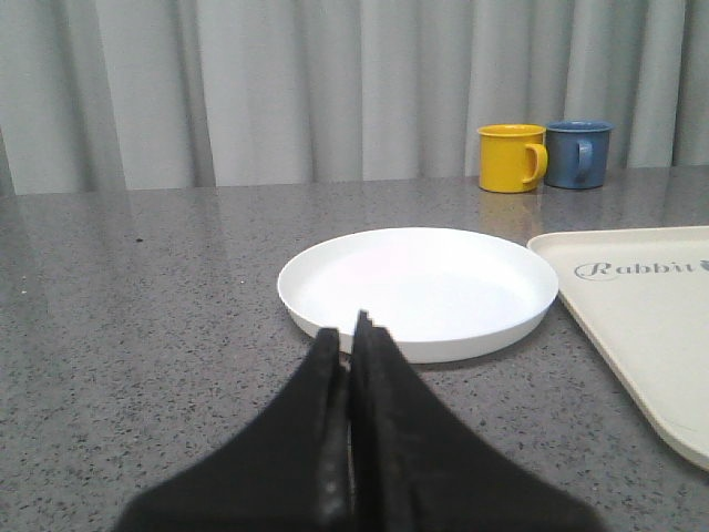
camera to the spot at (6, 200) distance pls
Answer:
731 mm
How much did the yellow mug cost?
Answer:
Can't tell from the photo.
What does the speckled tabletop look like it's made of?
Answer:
It seems to be made of dark granite or a similar speckled stone.
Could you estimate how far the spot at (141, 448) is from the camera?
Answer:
247 mm
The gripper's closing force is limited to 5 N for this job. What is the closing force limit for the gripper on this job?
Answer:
The closing force limit is 5 N.
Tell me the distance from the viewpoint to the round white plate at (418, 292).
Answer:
389 mm
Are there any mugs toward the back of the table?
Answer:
Yes, two mugs stand near the back edge.
